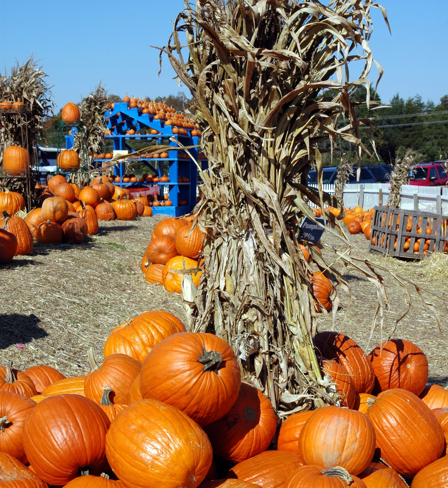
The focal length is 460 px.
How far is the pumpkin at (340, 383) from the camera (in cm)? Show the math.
Edge pixels: (326, 359), (352, 409)
Actual span: about 33.8 cm
Apparent span = sqrt((352 - 326)^2 + (409 - 359)^2) = 56 px
Depth = focal length * actual span / apparent span = 460 * 33.8 / 56 = 277.6 cm
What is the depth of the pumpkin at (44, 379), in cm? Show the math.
Edge pixels: (36, 390), (62, 374)
Actual span: about 21.3 cm
Apparent span = sqrt((62 - 36)^2 + (390 - 374)^2) = 31 px
Depth = focal length * actual span / apparent span = 460 * 21.3 / 31 = 316.1 cm
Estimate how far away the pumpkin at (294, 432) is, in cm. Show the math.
Edge pixels: (313, 410), (296, 454)
Actual span: about 25.3 cm
Apparent span = sqrt((313 - 296)^2 + (454 - 410)^2) = 47 px
Depth = focal length * actual span / apparent span = 460 * 25.3 / 47 = 247.6 cm
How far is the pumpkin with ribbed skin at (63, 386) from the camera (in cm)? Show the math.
Edge pixels: (41, 393), (84, 393)
Actual span: about 25.3 cm
Apparent span = 84 - 41 = 43 px
Depth = focal length * actual span / apparent span = 460 * 25.3 / 43 = 270.7 cm
